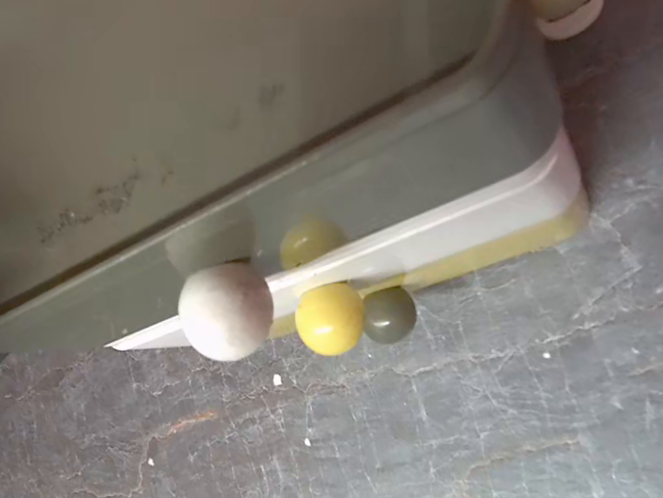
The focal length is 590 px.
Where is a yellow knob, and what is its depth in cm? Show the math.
Location: (331, 307)
Opposite edges: (294, 319), (363, 319)
Size in the image = 363 - 294 = 69 px
True size ≈ 2.8 cm
Depth = focal length * true size / size in the image = 590 * 2.8 / 69 = 23.9 cm
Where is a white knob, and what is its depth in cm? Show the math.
Location: (227, 296)
Opposite edges: (215, 266), (238, 359)
Size in the image = sqrt((238 - 215)^2 + (359 - 266)^2) = 96 px
True size ≈ 2.6 cm
Depth = focal length * true size / size in the image = 590 * 2.6 / 96 = 16.0 cm
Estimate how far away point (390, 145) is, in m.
0.123
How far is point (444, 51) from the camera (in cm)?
11.1
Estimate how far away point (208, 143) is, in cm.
13.8
